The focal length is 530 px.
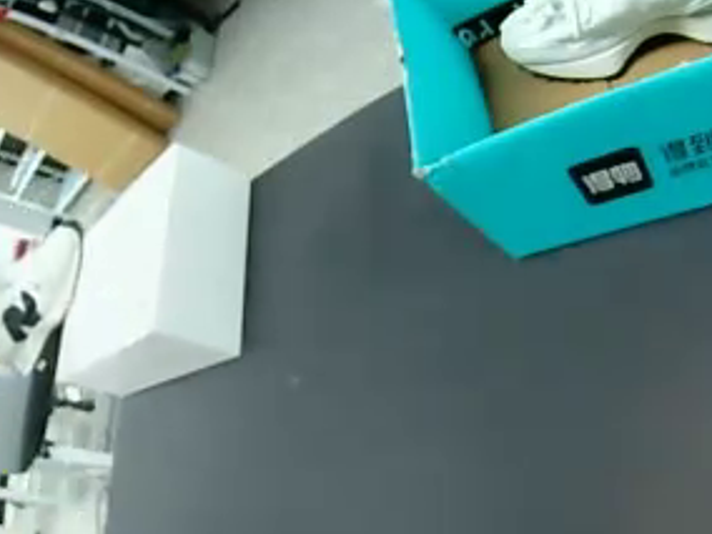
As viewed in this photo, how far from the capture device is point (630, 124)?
30.3 centimetres

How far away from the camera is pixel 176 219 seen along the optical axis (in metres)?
0.69

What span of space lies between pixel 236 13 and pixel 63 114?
4.540ft

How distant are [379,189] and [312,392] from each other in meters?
0.25

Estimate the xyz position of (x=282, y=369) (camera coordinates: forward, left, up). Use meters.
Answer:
(0.639, 0.090, -0.126)

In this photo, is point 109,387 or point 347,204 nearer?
point 347,204

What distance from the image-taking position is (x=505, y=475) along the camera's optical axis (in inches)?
15.94

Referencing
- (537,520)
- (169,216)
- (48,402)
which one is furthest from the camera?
(48,402)

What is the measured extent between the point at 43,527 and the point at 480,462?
372.8cm

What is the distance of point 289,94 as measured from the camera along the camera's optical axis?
8.144 ft

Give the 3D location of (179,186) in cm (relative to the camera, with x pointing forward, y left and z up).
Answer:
(71.8, 24.3, 11.9)

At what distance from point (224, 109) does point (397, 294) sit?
2686 millimetres

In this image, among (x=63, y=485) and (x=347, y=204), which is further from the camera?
(x=63, y=485)

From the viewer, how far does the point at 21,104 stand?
2957 mm

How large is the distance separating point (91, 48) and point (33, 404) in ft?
8.29

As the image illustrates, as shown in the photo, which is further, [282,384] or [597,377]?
[282,384]

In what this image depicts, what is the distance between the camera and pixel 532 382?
42.2cm

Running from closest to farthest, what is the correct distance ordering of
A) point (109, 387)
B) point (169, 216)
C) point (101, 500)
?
point (169, 216)
point (109, 387)
point (101, 500)

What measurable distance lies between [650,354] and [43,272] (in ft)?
2.46

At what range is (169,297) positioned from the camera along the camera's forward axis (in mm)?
644

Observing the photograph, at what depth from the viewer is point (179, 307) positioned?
650 millimetres

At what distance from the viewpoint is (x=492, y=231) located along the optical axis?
435 mm

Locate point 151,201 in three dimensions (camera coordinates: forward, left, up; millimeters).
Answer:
(747, 297, 105)
